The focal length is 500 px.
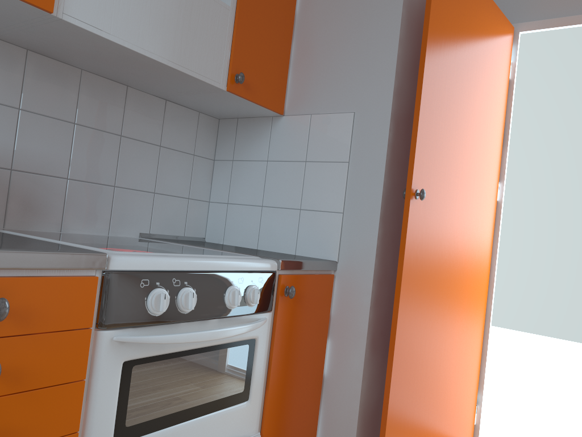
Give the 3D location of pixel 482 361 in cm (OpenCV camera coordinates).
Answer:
(96, 69, 234)

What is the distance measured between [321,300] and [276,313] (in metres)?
0.26

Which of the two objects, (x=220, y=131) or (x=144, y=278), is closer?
(x=144, y=278)

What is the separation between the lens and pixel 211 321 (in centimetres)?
131

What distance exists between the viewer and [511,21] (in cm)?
244

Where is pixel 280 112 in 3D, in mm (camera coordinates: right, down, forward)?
(18, -398, 2008)

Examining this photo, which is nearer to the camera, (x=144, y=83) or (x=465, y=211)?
(x=144, y=83)

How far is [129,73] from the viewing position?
5.52 ft

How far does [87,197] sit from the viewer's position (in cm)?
174

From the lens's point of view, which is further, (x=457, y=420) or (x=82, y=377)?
(x=457, y=420)

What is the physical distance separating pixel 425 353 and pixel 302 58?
1.23 meters

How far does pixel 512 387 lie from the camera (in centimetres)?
794

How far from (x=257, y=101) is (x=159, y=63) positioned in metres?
0.45

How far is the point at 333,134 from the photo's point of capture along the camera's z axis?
189 centimetres

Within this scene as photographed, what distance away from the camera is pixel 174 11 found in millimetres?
1549

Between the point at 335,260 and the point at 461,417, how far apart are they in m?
0.98

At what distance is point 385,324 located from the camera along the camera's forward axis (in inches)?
73.3

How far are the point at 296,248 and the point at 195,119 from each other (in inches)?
27.7

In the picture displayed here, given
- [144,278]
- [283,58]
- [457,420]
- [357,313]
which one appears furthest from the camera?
[457,420]

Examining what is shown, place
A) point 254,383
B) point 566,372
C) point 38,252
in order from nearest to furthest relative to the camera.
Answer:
point 38,252
point 254,383
point 566,372

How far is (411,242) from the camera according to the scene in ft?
5.61

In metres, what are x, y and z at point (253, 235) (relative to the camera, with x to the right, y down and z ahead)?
(-0.09, 0.09, 2.07)

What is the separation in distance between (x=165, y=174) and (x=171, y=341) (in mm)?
1005
